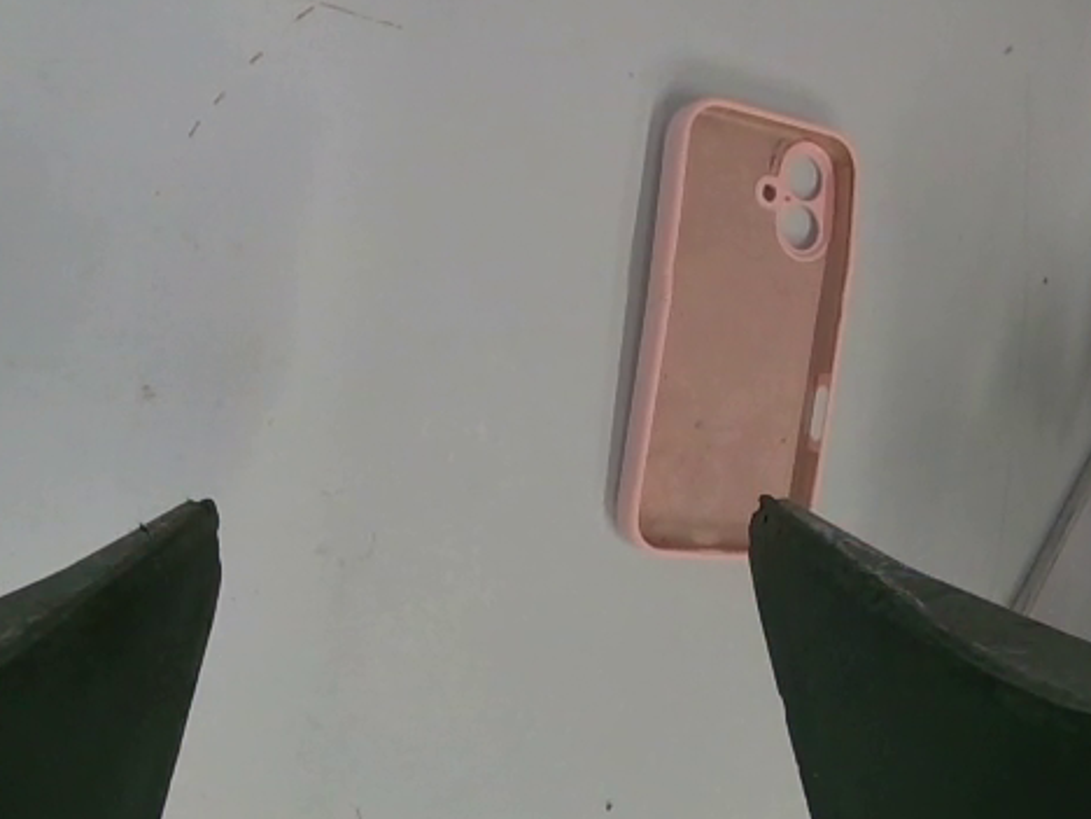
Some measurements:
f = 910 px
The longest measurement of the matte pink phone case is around 15.2 cm.
